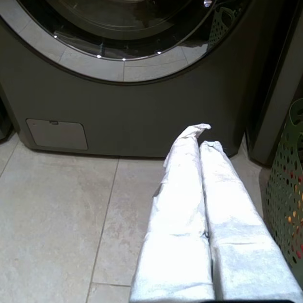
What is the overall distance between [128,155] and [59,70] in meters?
0.333

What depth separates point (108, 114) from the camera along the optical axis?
34.00 inches

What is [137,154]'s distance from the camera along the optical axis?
3.219 ft

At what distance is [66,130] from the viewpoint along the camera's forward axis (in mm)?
928

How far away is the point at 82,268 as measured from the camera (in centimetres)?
77.9

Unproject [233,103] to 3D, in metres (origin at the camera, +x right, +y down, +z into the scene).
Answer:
(0.215, -0.127, 0.819)

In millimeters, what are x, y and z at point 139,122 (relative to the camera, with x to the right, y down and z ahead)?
(-32, -79, 881)

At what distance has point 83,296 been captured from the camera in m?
0.733

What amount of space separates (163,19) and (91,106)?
0.300m

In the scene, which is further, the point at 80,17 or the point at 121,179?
the point at 121,179

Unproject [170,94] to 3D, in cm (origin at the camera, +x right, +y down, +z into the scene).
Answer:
(4.9, -14.5, 80.1)

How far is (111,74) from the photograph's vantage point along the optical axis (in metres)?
0.751

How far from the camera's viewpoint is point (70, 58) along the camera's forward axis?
0.726 m

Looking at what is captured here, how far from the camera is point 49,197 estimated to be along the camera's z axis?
0.920 metres

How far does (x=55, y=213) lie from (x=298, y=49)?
0.741 meters

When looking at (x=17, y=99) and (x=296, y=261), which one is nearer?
(x=296, y=261)

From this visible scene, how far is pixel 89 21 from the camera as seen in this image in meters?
0.686

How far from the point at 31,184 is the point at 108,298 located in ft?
1.371

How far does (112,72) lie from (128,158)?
340mm

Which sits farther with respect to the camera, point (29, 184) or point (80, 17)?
point (29, 184)

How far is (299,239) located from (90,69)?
22.97 inches
